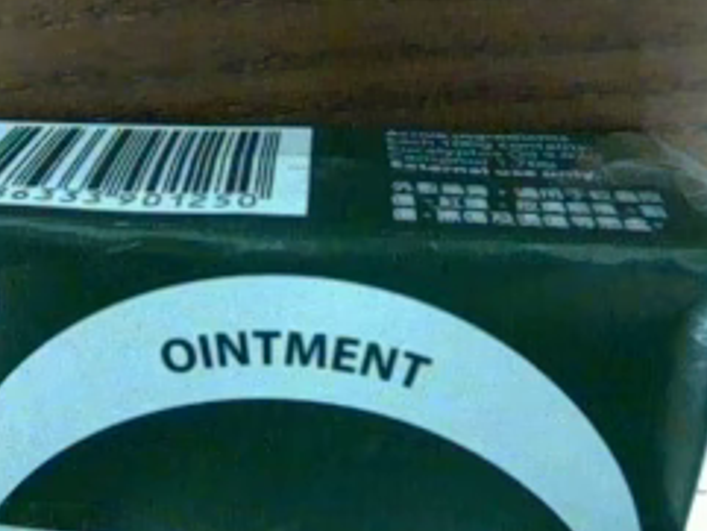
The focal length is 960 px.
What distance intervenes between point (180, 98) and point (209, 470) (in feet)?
0.12

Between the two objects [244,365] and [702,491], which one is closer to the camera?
[244,365]

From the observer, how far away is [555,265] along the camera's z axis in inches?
2.49

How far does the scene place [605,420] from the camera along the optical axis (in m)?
0.07

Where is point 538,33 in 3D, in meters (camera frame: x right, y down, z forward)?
(0.016, -0.020, 0.085)

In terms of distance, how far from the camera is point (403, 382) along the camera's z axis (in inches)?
2.59

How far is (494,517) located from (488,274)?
0.062 feet

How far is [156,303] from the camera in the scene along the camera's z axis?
64mm

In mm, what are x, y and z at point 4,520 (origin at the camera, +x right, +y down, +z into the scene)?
(-26, 19, 70)

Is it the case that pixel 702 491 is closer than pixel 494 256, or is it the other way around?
pixel 494 256

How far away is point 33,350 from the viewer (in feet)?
0.21

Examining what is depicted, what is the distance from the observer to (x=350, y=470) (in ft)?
0.23

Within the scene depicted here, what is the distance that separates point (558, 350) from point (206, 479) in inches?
1.04

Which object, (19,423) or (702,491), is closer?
(19,423)

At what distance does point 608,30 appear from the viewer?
0.09 m

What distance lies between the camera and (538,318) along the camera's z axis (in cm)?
6.4

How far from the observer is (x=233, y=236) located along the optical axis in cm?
6.2

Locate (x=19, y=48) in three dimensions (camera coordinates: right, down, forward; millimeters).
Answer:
(-31, -20, 85)

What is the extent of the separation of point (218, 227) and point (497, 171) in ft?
0.08
